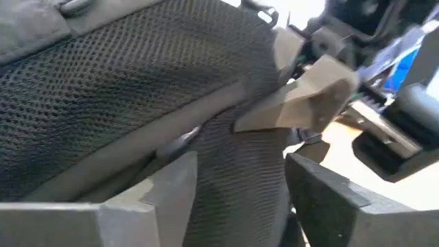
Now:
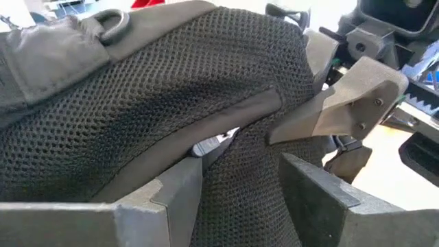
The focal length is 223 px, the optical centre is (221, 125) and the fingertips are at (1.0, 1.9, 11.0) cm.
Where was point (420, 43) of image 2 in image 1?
[373, 47]
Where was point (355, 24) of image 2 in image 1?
[322, 24]
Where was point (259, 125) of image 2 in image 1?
[225, 115]
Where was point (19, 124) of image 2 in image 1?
out of view
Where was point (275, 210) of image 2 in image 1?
[237, 195]
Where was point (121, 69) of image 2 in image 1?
[82, 45]
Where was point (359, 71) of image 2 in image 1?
[319, 69]
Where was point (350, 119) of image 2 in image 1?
[311, 113]
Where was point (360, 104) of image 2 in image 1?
[319, 99]
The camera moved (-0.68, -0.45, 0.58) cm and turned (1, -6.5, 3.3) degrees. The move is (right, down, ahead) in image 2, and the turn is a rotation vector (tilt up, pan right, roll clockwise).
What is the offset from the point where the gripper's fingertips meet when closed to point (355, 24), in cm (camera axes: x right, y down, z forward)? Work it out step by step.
In image 1: (322, 24)
Lens distortion: small, but the shift is too small to rely on once the turn is undone
Depth by eye ~ 16.7 cm
Right of the camera ~ 10.2 cm
Down from the camera ~ -7.7 cm
From the fingertips = (right, down, depth) - fingertips = (10.2, -7.7, 16.7) - (1.0, 1.9, 11.0) = (9.2, -9.6, 5.7) cm
Between the fingers? no
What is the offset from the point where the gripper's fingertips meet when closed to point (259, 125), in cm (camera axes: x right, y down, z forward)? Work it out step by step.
In image 1: (225, 115)
Lens distortion: small
Corrected for the turn = (225, 115) rotated by (-1, 6.5, -3.3) degrees = (250, 118)
Disparity in x = 250 - 259 = -9 px, too small to triangulate
Depth by eye ~ 11.4 cm
Right of the camera = (x - centre x) * depth / focal length = (259 - 221) * 11.4 / 223 = 1.9 cm
Down from the camera = (y - centre y) * depth / focal length = (125 - 125) * 11.4 / 223 = 0.0 cm
From the fingertips = (right, down, depth) - fingertips = (1.9, 0.0, 11.4) - (1.0, 1.9, 11.0) = (0.9, -1.9, 0.4) cm
Between the fingers? maybe
